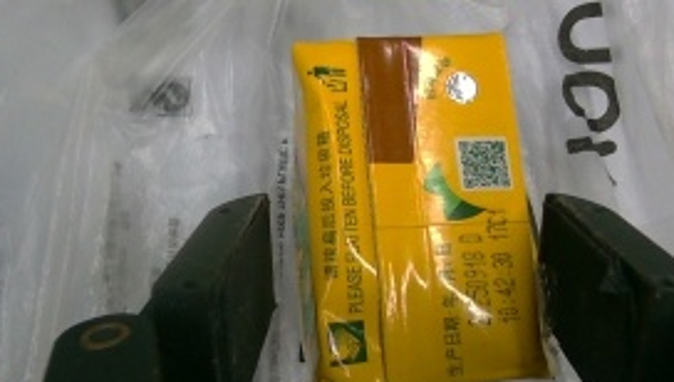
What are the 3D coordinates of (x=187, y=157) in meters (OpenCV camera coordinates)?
(-0.053, -0.012, 0.199)

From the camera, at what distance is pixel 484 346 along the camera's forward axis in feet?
0.282

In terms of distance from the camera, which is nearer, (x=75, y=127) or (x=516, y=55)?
(x=75, y=127)

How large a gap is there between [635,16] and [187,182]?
157 mm

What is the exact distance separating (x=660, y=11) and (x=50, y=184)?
19.6cm

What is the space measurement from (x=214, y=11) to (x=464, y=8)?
0.318 ft

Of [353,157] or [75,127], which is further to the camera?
[75,127]

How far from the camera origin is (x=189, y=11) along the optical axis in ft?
0.642

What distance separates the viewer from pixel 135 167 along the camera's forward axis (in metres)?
0.196

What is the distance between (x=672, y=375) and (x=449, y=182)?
0.044 m

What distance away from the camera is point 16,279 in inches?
6.80

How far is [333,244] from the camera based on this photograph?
89 mm

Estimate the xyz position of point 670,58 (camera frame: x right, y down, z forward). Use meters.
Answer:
(0.096, -0.038, 0.150)

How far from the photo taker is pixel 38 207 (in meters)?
0.179

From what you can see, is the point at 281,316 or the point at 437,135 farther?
the point at 281,316

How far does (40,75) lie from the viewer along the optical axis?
0.596 ft

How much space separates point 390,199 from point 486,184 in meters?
0.017

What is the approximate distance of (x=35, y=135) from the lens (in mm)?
181

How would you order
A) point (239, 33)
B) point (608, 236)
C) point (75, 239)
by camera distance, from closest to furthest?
point (608, 236), point (75, 239), point (239, 33)

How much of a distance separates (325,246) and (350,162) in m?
0.015

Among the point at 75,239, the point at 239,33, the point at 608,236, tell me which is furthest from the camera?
the point at 239,33

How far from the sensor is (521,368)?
0.283ft

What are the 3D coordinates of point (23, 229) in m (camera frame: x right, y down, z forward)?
(-0.099, 0.012, 0.176)
